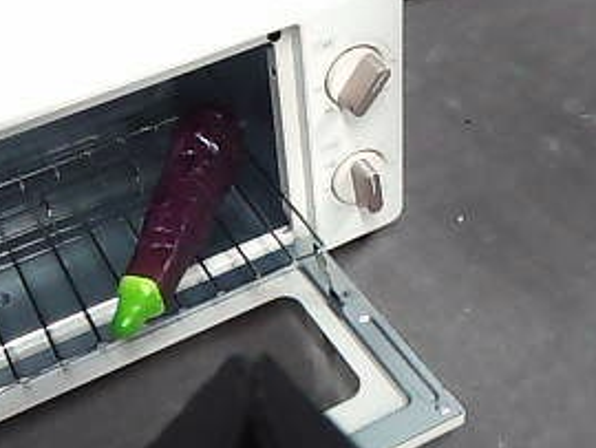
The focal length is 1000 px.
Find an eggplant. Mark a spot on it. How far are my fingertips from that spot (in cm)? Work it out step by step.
Where the fingertips would meet: pixel (256, 427), depth ≈ 12.3 cm
Eggplant: pixel (204, 157), depth ≈ 57.1 cm
Ahead = object depth − fingertip depth = 57.1 − 12.3 = 44.8 cm
Right of the fingertips ≈ -2.7 cm
Down from the fingertips ≈ -4.6 cm
Distance = √(ahead² + right² + down²) = √(44.8² + (-2.7)² + (-4.6)²) = 45.1 cm
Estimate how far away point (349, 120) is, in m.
0.570
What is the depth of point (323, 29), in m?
0.523
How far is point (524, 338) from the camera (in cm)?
59.9
